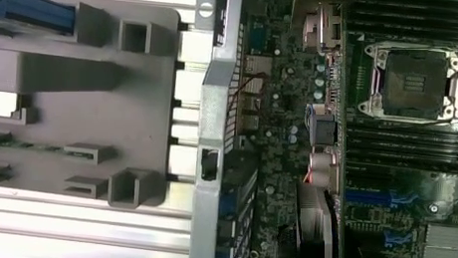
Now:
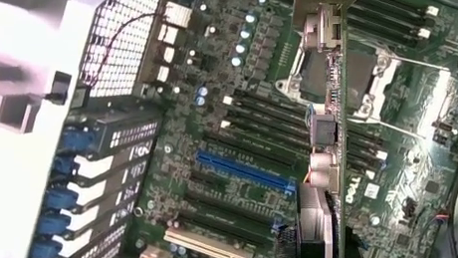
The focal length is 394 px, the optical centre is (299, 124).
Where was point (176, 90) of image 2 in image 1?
[268, 134]
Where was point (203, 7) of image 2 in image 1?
[277, 52]
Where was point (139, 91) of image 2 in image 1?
[238, 143]
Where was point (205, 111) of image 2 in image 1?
[297, 147]
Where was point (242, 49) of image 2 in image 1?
[321, 82]
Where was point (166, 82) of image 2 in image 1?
[258, 129]
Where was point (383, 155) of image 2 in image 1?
out of view
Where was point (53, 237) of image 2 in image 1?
out of view
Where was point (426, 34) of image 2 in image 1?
out of view
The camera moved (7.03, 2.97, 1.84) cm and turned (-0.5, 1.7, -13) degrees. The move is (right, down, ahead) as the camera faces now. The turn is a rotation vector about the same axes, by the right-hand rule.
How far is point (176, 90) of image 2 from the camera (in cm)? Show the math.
In image 1: (268, 134)
Lens distortion: small
With the camera's turn undone = (268, 134) rotated by (0.5, -1.7, 13) degrees = (255, 122)
Shift in x = 255 - 176 = 79 px
Pixels from centre = 255 - 299 = -44 px
Depth = (focal length * move right - pixels from centre * move ahead) / shift = (394 * 7.03 - (-44) * 1.84) / 79 = (2769.82 - (-80.96)) / 79 = 2850.78 / 79 = 36.1 cm
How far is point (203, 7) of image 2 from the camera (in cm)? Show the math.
In image 1: (277, 52)
Lens distortion: small
With the camera's turn undone = (277, 52) rotated by (0.5, -1.7, 13) degrees = (283, 44)
Shift in x = 283 - 203 = 80 px
Pixels from centre = 283 - 299 = -16 px
Depth = (focal length * move right - pixels from centre * move ahead) / shift = (394 * 7.03 - (-16) * 1.84) / 80 = (2769.82 - (-29.44)) / 80 = 2799.26 / 80 = 35.0 cm
